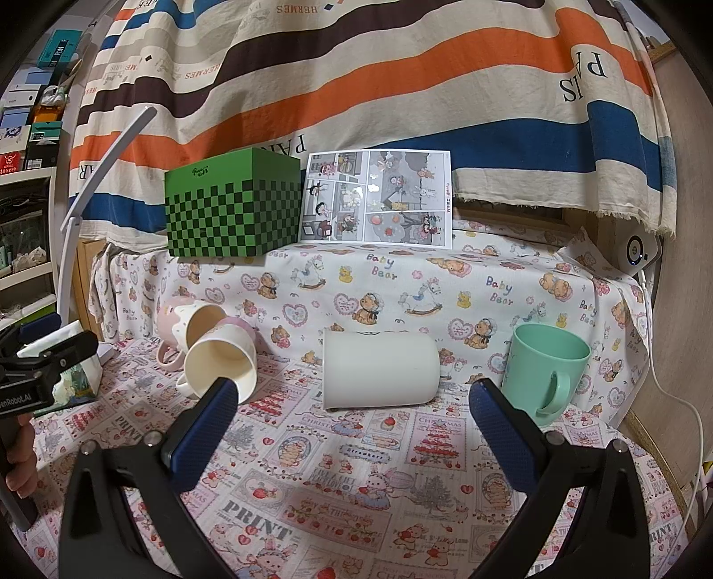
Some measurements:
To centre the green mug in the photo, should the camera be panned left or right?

right

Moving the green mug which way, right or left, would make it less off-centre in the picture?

left

